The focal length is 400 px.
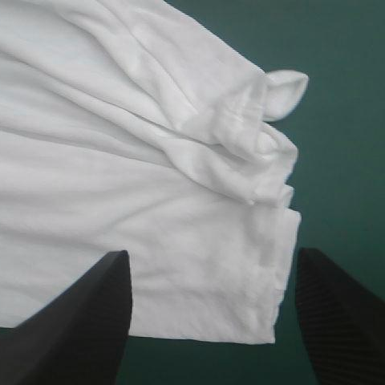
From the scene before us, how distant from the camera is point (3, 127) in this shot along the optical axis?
26.9 cm

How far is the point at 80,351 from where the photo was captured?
3.26 inches

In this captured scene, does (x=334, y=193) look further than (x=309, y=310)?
Yes

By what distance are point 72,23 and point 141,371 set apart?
9.35 inches

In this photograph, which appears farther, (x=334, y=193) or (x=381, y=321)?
(x=334, y=193)

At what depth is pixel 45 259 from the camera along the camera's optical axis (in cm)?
27.3

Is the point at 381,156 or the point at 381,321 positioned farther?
the point at 381,156

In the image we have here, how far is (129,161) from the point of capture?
0.861ft

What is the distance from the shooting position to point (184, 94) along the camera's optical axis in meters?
0.261

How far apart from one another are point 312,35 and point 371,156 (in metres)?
0.088

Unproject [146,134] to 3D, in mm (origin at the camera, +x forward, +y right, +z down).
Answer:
(260, -30, -38)

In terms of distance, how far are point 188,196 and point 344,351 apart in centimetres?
18.7

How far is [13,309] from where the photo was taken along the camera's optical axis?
277 mm

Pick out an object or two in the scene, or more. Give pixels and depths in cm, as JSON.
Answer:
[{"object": "T-shirt", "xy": [111, 160], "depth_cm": 26.4}]

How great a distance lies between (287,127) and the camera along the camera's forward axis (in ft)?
0.851

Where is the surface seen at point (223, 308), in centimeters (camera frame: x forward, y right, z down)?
(27.3, 2.1, 7.8)

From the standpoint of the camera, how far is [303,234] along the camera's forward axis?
0.871 feet

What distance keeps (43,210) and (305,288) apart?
0.675 feet
